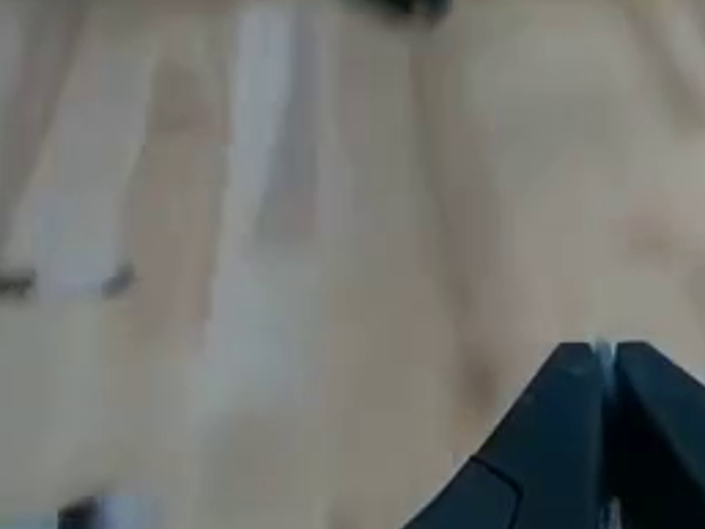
the depth at the spot at pixel column 67, row 437?
=> 339 millimetres.
What is the distance between the camera and the spot at pixel column 437, row 39?
=> 543 millimetres.
Can you see whether the spot at pixel column 486, row 26 or the spot at pixel column 261, row 127 is farther from the camera?
=> The spot at pixel column 486, row 26.
When you look at this photo, can you tell me which of the two, the spot at pixel column 536, row 248 or the spot at pixel column 319, row 387, is positioned farther away from the camera that took it?
=> The spot at pixel column 536, row 248.
Depth reading at the spot at pixel column 294, row 343?
=> 366 millimetres.
how far is it the spot at pixel column 294, row 343 to the spot at pixel column 536, row 248
=> 117 millimetres.
